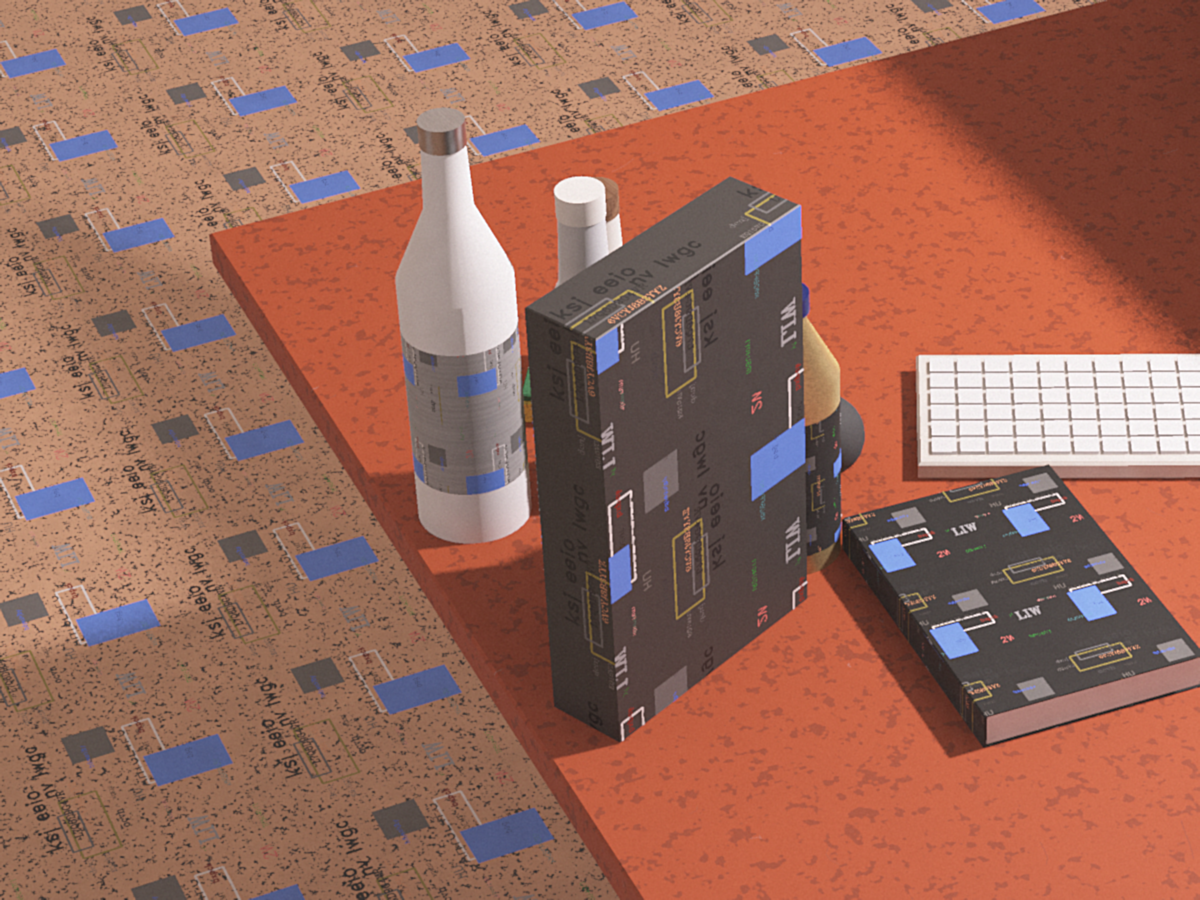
How far off is the bottle located at (461, 353) from whoever took this picture, in centimetres?
~215 centimeters
How far off is the box located at (670, 453) from whoever took this picture, in centimetres?
~199 centimeters
How far off is the book located at (1020, 605) from whoever took this picture, in centimetres?
~212 centimeters
How far off is the surface at (520, 259) from whoever took this picture, in centimetres?
~252 centimeters
How far off is the surface at (851, 141) from whoever took this picture, in centimetres?
~264 centimeters
How far off is the surface at (838, 347) from whoever took this picture, in centimetres?
~240 centimeters
